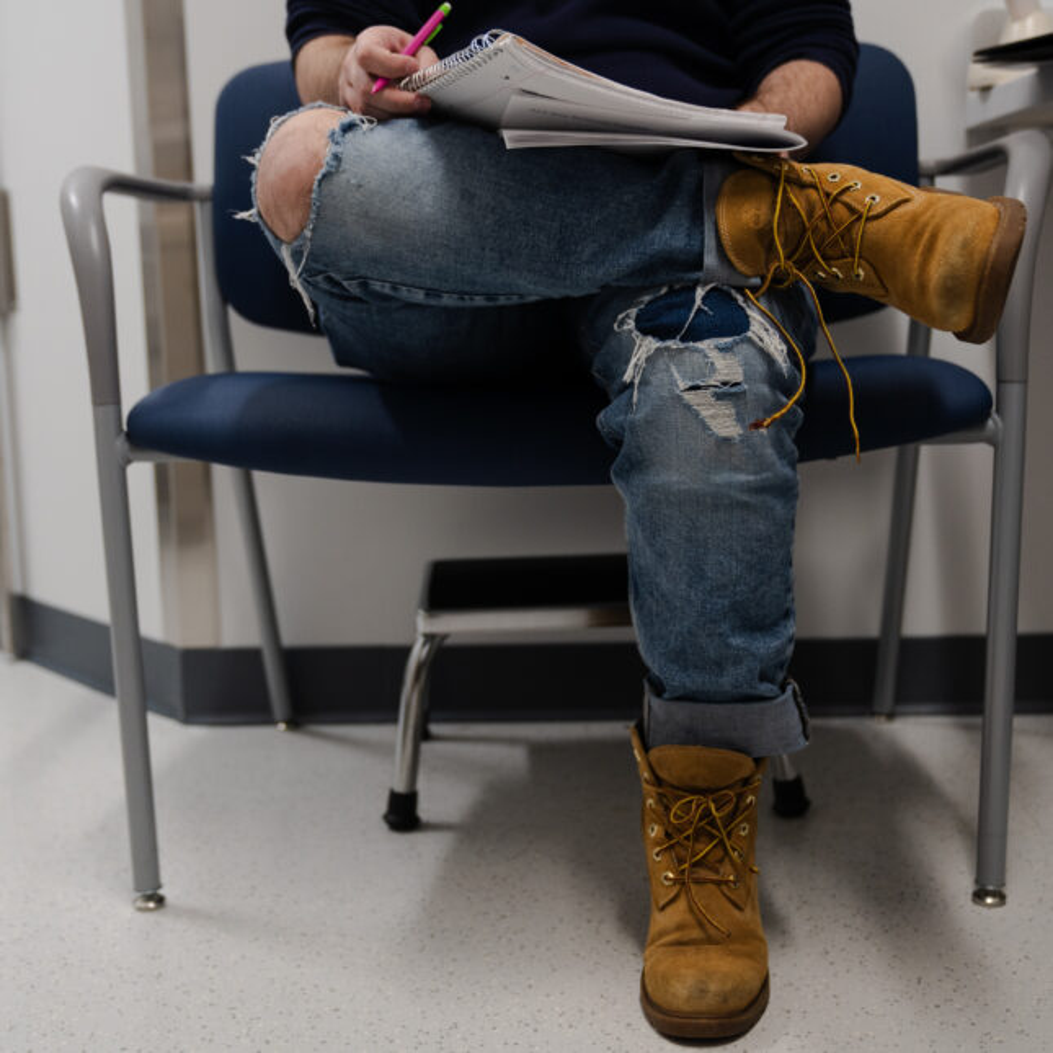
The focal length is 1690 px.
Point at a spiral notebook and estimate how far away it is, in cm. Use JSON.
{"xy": [578, 105], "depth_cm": 128.3}
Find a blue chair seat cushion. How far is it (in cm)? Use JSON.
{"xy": [500, 422], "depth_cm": 149.0}
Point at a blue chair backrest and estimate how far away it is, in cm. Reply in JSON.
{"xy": [276, 93], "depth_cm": 183.6}
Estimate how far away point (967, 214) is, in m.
1.30
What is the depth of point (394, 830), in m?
1.75
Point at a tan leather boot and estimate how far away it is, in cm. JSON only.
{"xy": [701, 892], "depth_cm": 139.6}
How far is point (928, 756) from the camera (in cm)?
192.0
